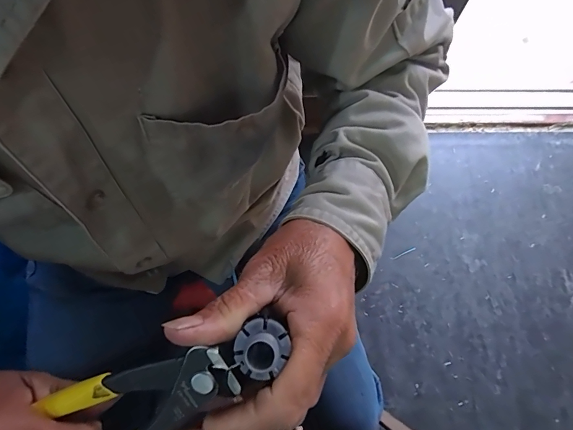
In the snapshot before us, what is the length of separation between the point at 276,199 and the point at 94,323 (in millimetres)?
262

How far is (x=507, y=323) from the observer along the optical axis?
0.976 meters

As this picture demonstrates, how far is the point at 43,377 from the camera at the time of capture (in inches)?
7.84

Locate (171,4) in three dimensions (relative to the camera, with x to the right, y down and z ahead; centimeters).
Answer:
(-4.9, -9.0, 15.7)

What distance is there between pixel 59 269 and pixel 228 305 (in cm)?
37.3

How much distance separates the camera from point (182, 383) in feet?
0.534

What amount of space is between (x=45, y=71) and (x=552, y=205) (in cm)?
129.1

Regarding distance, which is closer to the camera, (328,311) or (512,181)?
(328,311)

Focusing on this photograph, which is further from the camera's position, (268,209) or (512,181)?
(512,181)

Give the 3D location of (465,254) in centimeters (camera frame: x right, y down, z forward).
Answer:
(50.9, 11.2, 104.3)

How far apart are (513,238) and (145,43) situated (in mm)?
1138

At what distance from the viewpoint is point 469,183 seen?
111.7 centimetres

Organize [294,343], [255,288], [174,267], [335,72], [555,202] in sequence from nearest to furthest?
1. [294,343]
2. [255,288]
3. [335,72]
4. [174,267]
5. [555,202]

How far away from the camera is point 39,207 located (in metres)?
0.240

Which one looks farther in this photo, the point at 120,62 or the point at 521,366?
the point at 521,366

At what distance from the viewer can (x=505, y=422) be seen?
0.899 m

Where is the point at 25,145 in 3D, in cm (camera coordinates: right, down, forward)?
(-12.1, -3.2, 17.0)

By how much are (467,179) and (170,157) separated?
43.04 inches

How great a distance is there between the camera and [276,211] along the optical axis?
45.3 cm

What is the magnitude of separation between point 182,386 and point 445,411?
37.70 inches

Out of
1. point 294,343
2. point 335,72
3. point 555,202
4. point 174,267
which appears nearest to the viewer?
point 294,343

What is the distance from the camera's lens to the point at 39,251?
32.5 centimetres

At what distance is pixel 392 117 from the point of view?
244mm
